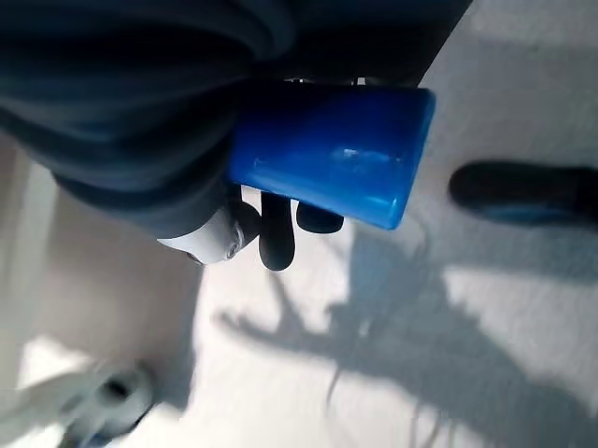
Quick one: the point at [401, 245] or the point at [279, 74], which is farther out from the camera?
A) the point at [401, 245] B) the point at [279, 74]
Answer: A
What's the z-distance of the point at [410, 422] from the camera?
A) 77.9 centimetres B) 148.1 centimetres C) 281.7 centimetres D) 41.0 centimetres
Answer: D
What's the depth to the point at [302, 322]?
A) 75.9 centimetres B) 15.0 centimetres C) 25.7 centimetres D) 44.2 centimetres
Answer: D
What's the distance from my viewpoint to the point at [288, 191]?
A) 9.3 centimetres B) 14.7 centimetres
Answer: A
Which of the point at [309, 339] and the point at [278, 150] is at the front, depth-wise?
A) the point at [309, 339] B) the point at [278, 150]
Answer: B
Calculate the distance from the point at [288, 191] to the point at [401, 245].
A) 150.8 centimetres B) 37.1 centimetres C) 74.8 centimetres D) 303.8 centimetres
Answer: B
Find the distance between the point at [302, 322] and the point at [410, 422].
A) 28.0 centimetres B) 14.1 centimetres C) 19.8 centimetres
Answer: C
